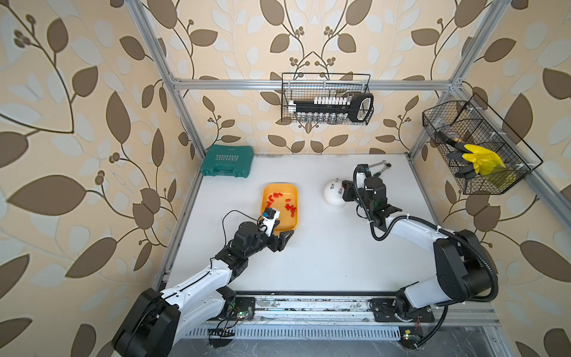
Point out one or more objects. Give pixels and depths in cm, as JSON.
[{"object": "black pliers in basket", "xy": [467, 170], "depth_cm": 65.0}, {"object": "yellow rubber glove", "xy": [484, 161], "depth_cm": 69.9}, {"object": "green plastic tool case", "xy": [237, 161], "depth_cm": 114.0}, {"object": "socket set holder rail", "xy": [357, 107], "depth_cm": 85.3}]
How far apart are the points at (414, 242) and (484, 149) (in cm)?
39.3
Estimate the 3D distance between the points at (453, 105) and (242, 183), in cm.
101.6
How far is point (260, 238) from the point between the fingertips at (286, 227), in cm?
13.2
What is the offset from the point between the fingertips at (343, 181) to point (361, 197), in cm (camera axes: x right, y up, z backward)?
3.3, -5.2, 13.2
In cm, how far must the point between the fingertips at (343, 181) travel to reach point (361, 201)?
16.4
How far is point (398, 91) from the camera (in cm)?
98.1
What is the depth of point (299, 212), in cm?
102.1
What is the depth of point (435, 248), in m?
0.468
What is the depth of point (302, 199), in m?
1.067
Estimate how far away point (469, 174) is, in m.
0.651
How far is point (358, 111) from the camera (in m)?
0.869
